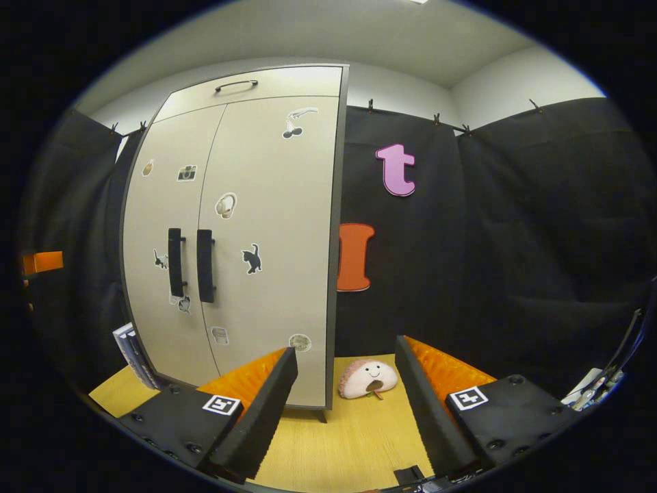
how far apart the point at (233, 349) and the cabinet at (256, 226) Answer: 319 mm
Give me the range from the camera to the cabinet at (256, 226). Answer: 404 mm
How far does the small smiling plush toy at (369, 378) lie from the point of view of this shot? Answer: 653 mm
